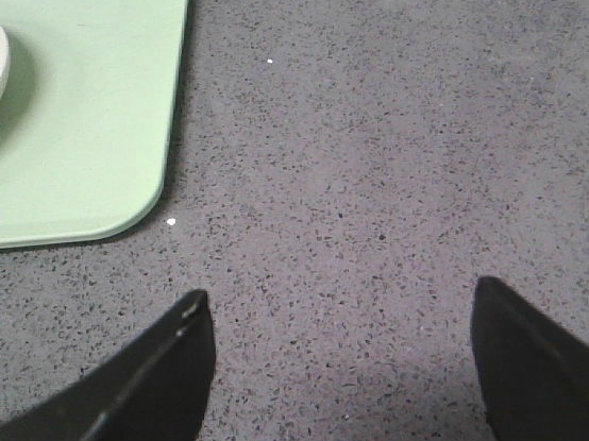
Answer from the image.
Euclidean distance to the tray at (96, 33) from fingertips: 36.4 cm
